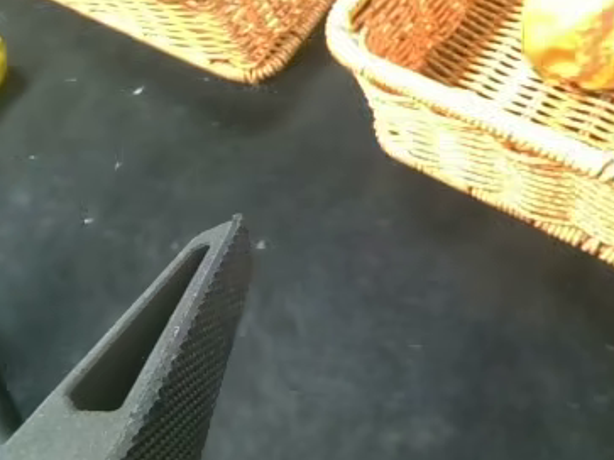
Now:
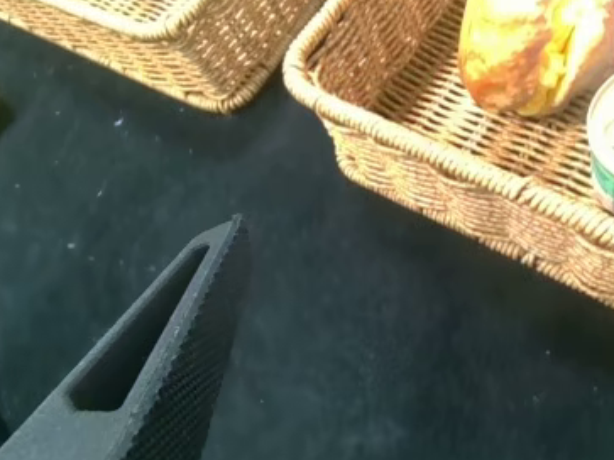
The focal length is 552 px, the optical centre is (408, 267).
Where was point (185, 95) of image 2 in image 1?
[210, 63]
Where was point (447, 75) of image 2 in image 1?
[497, 45]
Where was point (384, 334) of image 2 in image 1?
[429, 322]
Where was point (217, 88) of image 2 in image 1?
[245, 56]
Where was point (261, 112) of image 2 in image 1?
[291, 83]
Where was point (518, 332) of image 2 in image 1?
[578, 324]
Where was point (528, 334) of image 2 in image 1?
[590, 327]
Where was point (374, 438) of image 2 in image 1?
[418, 436]
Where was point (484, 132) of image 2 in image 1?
[539, 107]
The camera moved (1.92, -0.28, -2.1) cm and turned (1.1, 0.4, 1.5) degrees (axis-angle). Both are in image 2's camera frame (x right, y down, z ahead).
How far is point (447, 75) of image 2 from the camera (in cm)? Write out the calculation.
In image 1: (497, 45)
Lens distortion: small
With the camera's turn undone = (497, 45) rotated by (-1.1, -0.4, -1.5) degrees = (487, 55)
Parallax in x = 487 - 447 = 40 px
Pixels from centre = 487 - 408 = 79 px
Depth = (focal length * move right - pixels from centre * move ahead) / parallax = (552 * 1.92 - 79 * (-2.1)) / 40 = (1059.84 - (-165.9)) / 40 = 1225.74 / 40 = 30.6 cm
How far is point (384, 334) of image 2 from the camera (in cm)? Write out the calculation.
In image 1: (429, 322)
Lens distortion: small
With the camera's turn undone = (429, 322) rotated by (-1.1, -0.4, -1.5) degrees = (427, 332)
Parallax in x = 427 - 384 = 43 px
Pixels from centre = 427 - 408 = 19 px
Depth = (focal length * move right - pixels from centre * move ahead) / parallax = (552 * 1.92 - 19 * (-2.1)) / 43 = (1059.84 - (-39.9)) / 43 = 1099.74 / 43 = 25.6 cm
